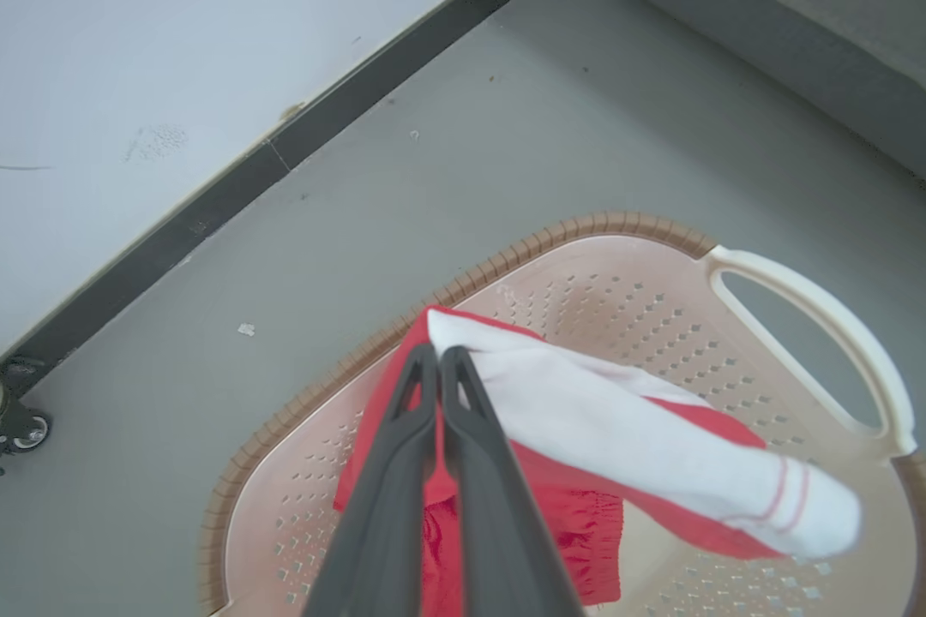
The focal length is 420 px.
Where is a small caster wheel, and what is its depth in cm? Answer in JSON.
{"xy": [26, 444], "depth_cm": 32.6}
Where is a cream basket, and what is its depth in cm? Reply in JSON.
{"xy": [609, 281], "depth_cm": 20.6}
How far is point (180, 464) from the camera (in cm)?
31.3
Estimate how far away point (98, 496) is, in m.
0.310
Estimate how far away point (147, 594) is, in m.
0.285
